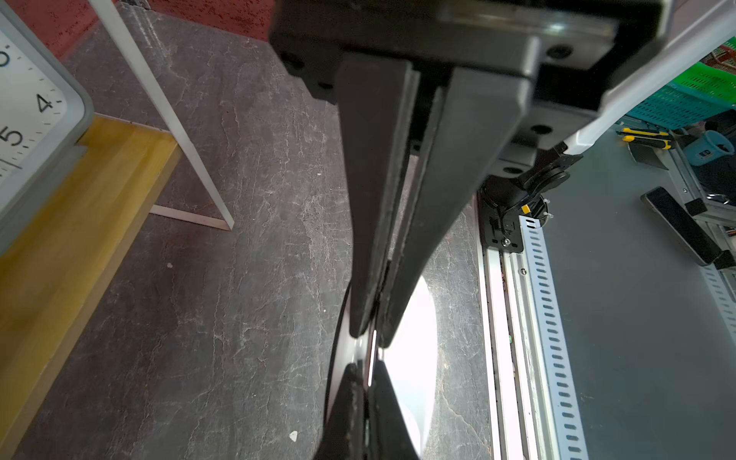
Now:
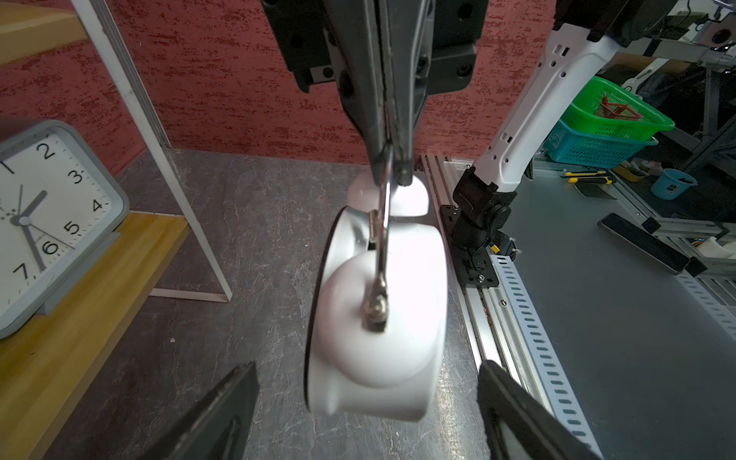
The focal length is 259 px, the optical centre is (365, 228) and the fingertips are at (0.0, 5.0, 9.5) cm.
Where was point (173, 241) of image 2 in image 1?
[162, 166]
